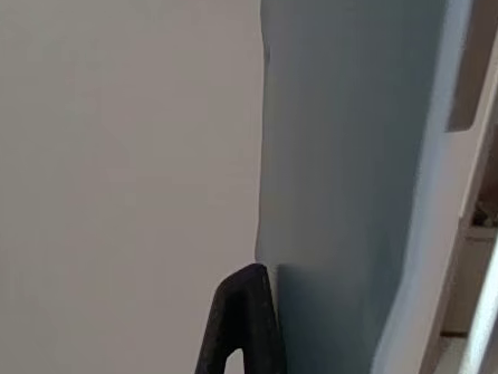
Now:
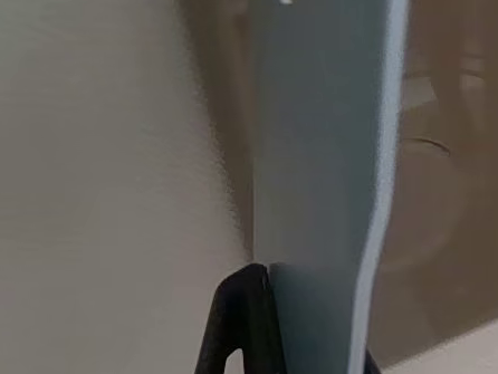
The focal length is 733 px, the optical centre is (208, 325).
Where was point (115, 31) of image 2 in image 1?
out of view
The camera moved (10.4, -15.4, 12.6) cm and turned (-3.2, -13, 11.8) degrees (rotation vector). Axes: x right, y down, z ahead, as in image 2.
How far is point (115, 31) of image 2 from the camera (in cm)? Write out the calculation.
Same point in image 1: out of view, so can't triangulate
Depth ≈ 15.5 cm
